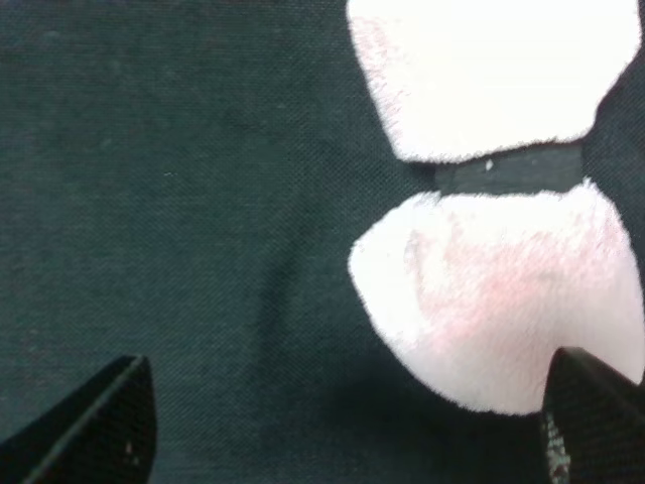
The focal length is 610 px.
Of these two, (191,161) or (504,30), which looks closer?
(504,30)

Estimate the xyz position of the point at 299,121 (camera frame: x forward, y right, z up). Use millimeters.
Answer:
(272, -12, 55)

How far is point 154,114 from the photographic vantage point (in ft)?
0.880

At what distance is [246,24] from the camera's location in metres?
0.266

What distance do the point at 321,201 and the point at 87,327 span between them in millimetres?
120

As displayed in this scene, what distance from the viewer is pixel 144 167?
0.887 ft

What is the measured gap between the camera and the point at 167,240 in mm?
275

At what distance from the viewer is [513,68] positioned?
193 millimetres

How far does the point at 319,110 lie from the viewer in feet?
0.893

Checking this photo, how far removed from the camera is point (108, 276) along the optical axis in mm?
275

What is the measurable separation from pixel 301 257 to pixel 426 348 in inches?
2.94

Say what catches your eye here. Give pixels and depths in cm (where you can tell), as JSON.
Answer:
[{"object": "band", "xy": [508, 169]}, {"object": "towel", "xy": [494, 291], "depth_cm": 21.3}]

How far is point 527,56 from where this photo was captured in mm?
191

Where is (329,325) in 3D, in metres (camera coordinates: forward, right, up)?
(0.285, 0.001, -0.037)

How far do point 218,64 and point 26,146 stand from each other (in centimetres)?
9.0

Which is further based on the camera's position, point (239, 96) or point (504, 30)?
point (239, 96)

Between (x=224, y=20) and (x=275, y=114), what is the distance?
0.045 metres
